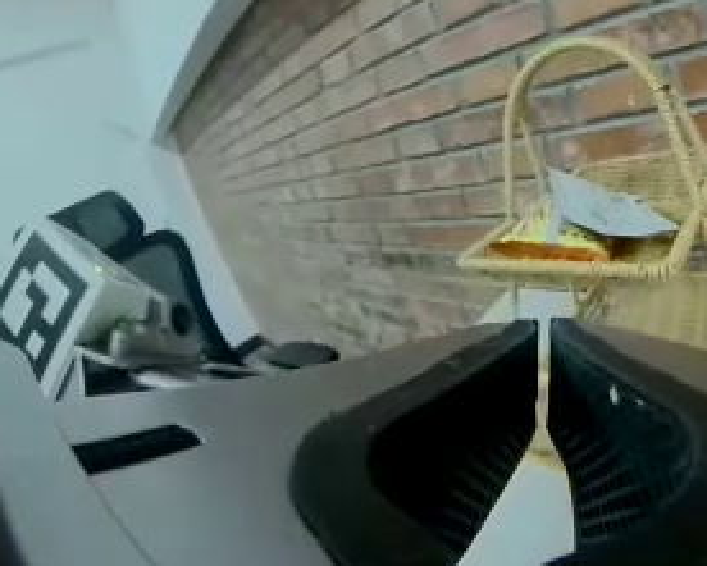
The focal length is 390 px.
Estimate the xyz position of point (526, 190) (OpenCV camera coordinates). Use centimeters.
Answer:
(23.2, -11.9, 49.3)

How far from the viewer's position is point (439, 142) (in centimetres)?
58.2

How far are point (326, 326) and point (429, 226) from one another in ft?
2.949

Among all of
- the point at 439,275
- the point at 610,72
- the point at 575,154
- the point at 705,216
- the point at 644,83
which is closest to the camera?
the point at 705,216

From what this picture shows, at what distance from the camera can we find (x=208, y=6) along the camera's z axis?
2.522 ft

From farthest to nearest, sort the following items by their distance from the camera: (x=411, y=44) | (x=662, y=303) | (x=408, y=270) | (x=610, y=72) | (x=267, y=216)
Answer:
1. (x=267, y=216)
2. (x=408, y=270)
3. (x=411, y=44)
4. (x=662, y=303)
5. (x=610, y=72)

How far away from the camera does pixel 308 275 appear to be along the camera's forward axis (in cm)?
140.9

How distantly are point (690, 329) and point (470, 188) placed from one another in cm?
37.9

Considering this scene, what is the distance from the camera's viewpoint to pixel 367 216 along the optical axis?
884 mm

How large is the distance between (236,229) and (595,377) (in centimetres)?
199.0

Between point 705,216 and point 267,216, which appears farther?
point 267,216

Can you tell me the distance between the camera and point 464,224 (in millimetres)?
636

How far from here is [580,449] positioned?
0.095 metres

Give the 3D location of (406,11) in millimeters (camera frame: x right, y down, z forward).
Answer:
(48, -397, 496)

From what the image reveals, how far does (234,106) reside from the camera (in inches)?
50.43

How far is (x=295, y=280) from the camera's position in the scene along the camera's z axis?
1.559 m

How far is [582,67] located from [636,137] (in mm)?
104

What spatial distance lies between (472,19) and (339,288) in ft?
3.006

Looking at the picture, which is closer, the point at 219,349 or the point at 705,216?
the point at 705,216

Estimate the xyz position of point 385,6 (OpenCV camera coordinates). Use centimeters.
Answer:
(1.6, -42.4, 52.5)

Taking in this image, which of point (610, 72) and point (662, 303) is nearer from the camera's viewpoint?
point (610, 72)

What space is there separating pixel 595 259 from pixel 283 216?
47.68 inches

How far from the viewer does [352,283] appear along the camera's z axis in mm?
1142
